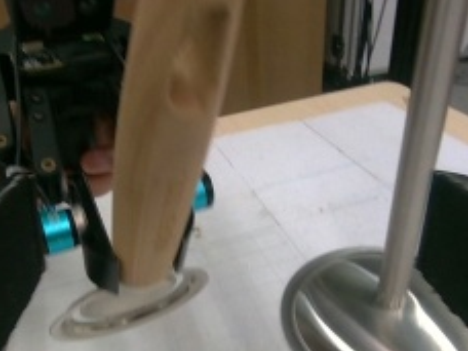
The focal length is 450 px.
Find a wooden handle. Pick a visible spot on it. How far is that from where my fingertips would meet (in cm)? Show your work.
Where the fingertips would meet: at (217, 202), depth ≈ 11.2 cm
Wooden handle: at (200, 66), depth ≈ 9.9 cm
Ahead = object depth - fingertip depth = 9.9 - 11.2 = -1.3 cm
Right of the fingertips ≈ -0.5 cm
Down from the fingertips ≈ -3.1 cm
Distance = √(ahead² + right² + down²) = √((-1.3)² + (-0.5)² + (-3.1)²) = 3.4 cm
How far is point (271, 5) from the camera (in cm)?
188.4
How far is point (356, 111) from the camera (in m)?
0.617
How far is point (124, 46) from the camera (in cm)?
21.2
